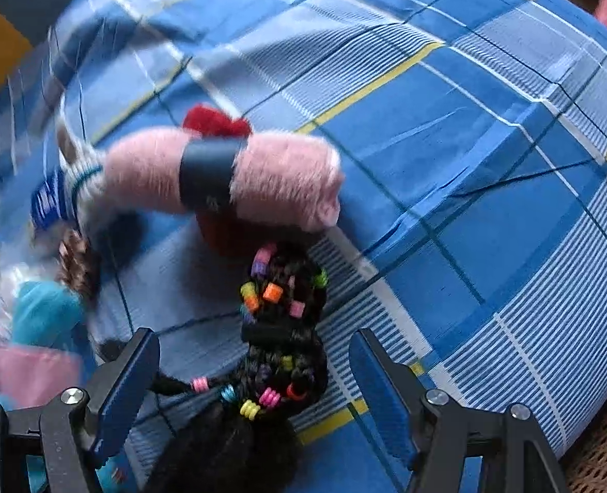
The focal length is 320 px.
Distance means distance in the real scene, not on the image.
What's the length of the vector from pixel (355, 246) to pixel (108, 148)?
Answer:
Approx. 0.244 meters.
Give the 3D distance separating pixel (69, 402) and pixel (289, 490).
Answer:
Approx. 0.114 meters.
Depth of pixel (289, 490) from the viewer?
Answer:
Approx. 0.121 meters.
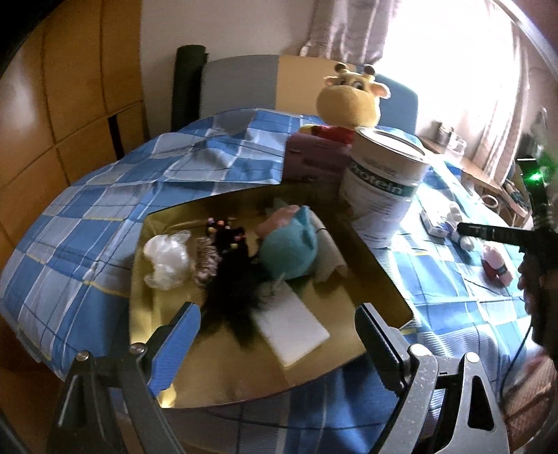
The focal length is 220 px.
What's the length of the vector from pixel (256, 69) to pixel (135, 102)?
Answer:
Approx. 0.779 meters.
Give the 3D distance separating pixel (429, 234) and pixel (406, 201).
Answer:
Approx. 0.176 meters.
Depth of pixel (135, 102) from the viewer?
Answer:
Approx. 0.873 meters.
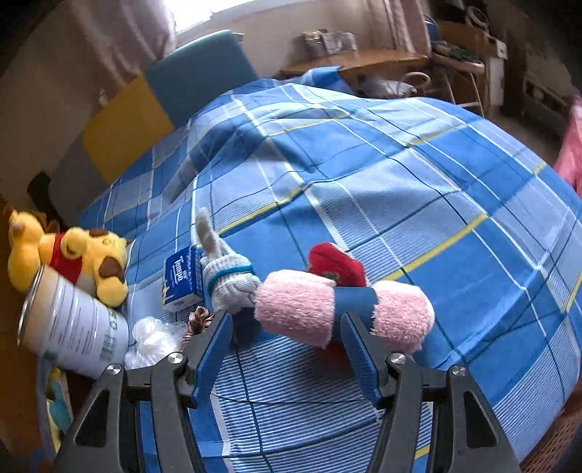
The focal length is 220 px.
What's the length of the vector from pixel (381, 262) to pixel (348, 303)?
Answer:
Approx. 0.084 meters.
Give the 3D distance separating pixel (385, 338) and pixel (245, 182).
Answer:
Approx. 0.298 meters.
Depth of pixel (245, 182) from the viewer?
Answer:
Approx. 0.336 meters.
